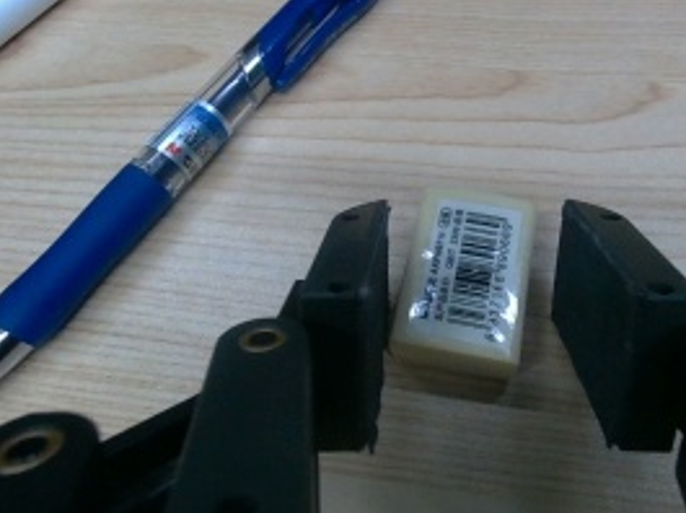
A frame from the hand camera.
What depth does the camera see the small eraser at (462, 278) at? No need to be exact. 10 cm
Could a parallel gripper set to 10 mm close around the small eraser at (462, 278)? No
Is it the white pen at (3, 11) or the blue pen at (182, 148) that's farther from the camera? The white pen
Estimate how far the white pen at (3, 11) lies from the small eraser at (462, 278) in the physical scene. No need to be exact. 14 cm
